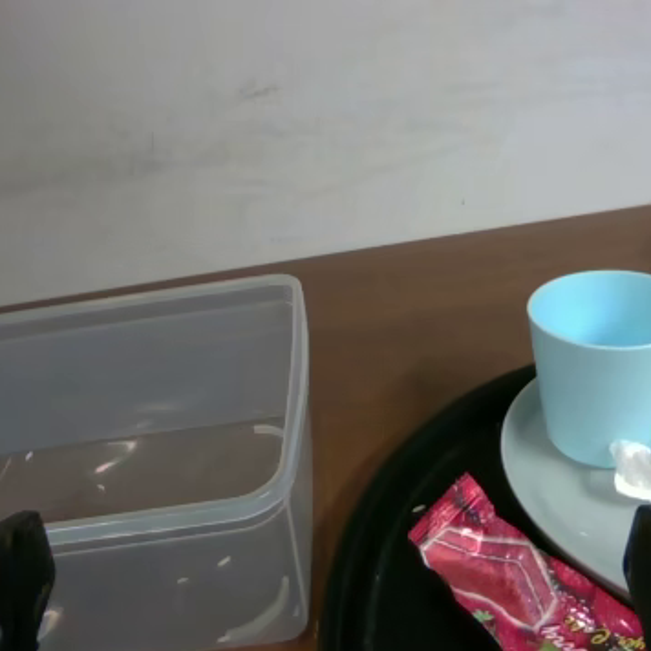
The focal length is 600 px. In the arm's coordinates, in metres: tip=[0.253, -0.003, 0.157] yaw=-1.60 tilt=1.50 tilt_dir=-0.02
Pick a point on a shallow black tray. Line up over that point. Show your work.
Shallow black tray: pixel (392, 615)
Spot straight below the gripper: below the image
Offset right in the image ≈ 0.000 m
Offset up in the image ≈ 0.098 m
Image right, in the arm's axes = (cos(yaw), sin(yaw)) = (cos(-1.60), sin(-1.60)) = (-0.029, -1.000)
Image up, in the arm's axes = (-sin(yaw), cos(yaw)) = (1.000, -0.029)
Move = offset right × image right + offset up × image up = 0.000 × (-0.029, -1.000) + 0.098 × (1.000, -0.029) = (0.098, -0.003) m
Goal = tip + move = (0.253, -0.003) + (0.098, -0.003) = (0.351, -0.006) m
Length of the move = √(0.098² + (-0.003)²) = 0.098 m
Lined up before the move (within 0.02 m)? 0.098 ≥ 0.02, so no
